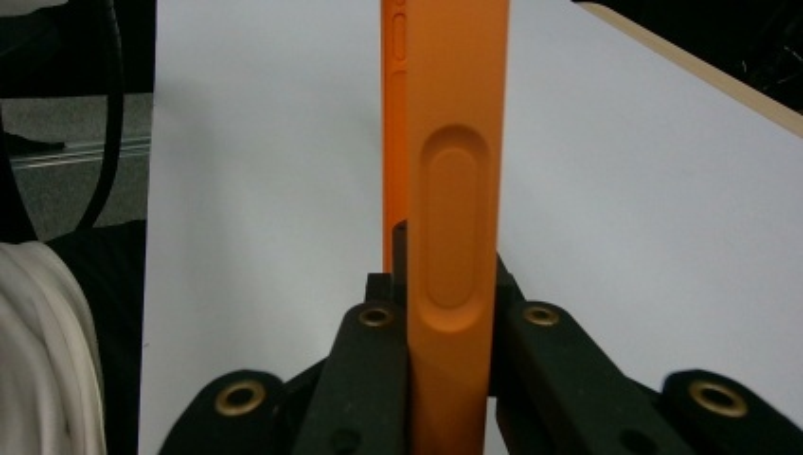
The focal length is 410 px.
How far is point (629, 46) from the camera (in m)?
0.450
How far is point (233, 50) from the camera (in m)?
0.365
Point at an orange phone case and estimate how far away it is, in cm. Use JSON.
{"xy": [455, 29], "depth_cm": 5.0}
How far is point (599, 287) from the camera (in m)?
0.219
